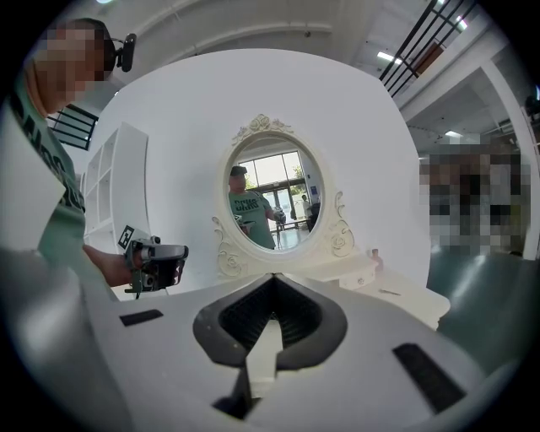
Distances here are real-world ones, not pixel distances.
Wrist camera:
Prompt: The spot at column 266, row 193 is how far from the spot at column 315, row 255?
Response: 38.0 centimeters.

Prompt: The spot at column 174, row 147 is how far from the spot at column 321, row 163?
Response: 85.5 centimeters.

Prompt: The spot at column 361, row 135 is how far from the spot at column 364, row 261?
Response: 62.4 centimeters.

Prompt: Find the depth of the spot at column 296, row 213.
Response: 61.0 centimeters.

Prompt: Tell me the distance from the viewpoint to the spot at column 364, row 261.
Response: 47.3 centimeters.

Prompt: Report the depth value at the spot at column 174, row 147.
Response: 62.3 centimeters.

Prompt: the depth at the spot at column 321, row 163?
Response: 54.1 centimeters.

